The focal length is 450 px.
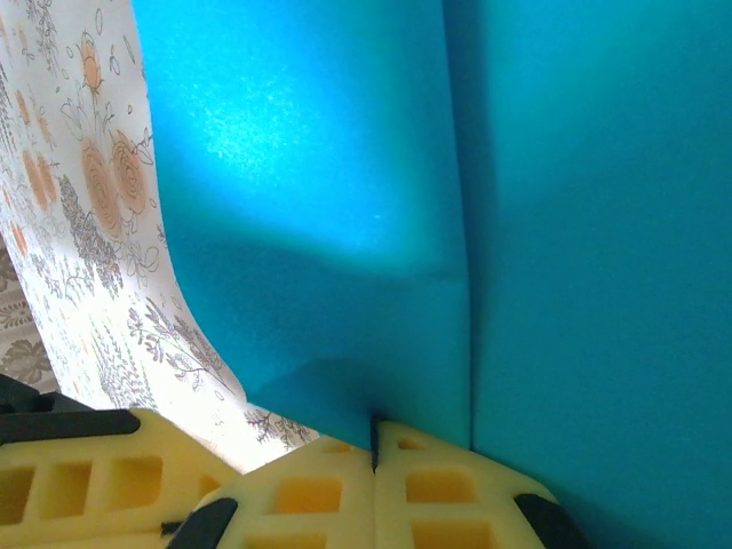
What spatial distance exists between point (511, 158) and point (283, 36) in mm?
42

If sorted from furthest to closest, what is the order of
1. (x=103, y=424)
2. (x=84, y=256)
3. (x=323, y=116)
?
(x=84, y=256) → (x=103, y=424) → (x=323, y=116)

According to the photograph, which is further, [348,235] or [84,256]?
[84,256]

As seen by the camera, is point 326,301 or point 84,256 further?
point 84,256

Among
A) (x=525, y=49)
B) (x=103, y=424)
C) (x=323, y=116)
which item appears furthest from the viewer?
(x=103, y=424)

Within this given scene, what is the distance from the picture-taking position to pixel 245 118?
0.080 metres

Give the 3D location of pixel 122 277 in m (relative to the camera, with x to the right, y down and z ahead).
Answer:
(-0.115, 0.002, 0.206)

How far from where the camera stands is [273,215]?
8.3 cm

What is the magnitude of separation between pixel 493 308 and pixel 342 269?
2.7 centimetres

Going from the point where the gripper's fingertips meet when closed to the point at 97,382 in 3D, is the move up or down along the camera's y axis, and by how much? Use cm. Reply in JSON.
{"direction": "down", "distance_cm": 5.2}

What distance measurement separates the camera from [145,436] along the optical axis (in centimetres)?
9.8

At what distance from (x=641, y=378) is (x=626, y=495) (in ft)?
0.059

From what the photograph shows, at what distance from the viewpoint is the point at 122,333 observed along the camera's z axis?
0.788 feet

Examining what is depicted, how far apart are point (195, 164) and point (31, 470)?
7.1cm

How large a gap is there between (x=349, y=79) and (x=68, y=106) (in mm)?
179

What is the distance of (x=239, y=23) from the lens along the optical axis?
75 millimetres

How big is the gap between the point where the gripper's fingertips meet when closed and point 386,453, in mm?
19

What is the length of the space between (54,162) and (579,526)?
0.922 ft

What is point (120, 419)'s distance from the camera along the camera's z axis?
0.099 meters

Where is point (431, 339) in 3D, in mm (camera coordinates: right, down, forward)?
(10, 11, 75)

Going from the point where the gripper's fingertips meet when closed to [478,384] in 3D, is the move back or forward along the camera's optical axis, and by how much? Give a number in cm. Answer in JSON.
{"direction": "back", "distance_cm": 2.1}

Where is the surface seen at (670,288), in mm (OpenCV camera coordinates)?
(33, 2, 48)

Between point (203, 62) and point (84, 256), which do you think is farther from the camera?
point (84, 256)

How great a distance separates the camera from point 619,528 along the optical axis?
6.1cm

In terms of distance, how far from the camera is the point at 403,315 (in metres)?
0.076

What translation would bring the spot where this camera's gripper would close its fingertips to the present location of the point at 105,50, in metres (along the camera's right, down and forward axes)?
(-0.085, -0.107, 0.047)

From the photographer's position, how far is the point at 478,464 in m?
0.071
